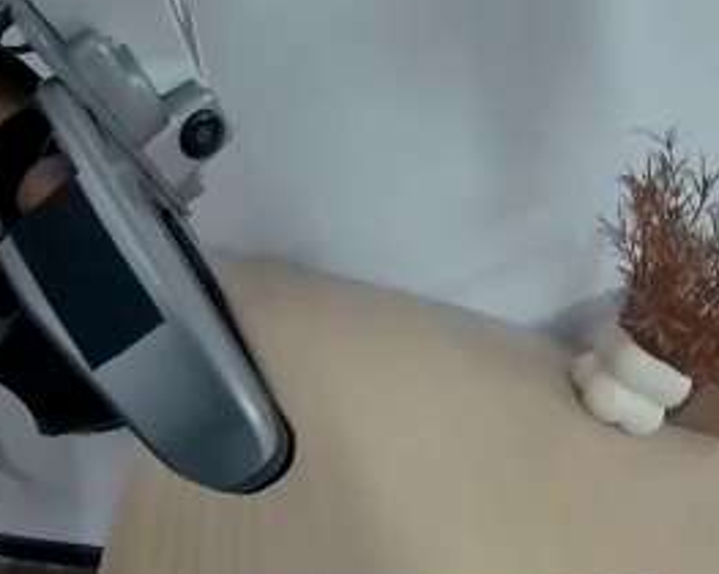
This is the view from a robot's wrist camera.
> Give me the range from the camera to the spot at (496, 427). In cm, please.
It's roughly 29.3 centimetres from the lens.
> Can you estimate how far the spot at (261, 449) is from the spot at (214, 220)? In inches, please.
Close to 14.8 inches.
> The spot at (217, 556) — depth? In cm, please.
Around 13.4 centimetres.
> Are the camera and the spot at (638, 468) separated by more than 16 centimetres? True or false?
true
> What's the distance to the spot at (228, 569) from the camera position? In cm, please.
13.0 centimetres from the camera.
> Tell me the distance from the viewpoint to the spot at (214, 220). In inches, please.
Estimated at 16.5 inches.
